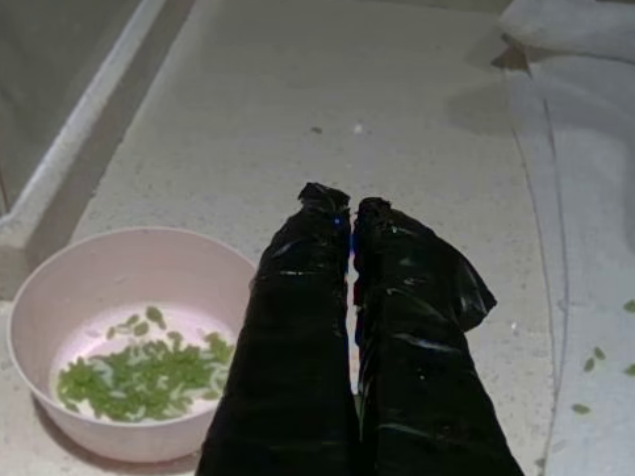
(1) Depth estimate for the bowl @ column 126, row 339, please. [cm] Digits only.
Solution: 41.7
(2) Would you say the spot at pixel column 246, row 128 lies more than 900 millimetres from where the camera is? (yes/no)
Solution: no
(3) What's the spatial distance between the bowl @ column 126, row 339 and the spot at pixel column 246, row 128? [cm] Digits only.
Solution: 21.1
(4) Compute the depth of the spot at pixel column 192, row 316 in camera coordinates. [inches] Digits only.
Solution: 16.9
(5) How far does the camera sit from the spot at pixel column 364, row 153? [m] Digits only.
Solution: 0.568
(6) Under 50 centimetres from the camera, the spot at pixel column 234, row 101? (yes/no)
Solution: no
